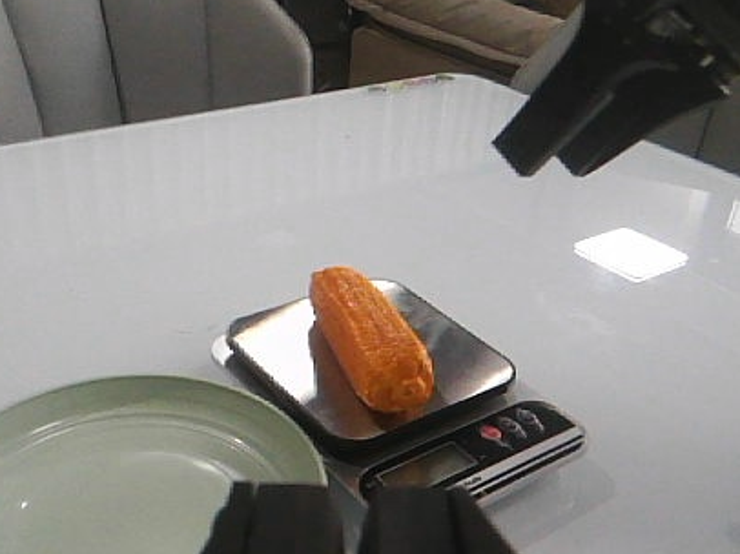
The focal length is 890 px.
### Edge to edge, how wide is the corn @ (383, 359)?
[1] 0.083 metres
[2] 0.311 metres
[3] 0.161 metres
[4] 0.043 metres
4

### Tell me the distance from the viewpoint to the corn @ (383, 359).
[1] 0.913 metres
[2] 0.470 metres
2

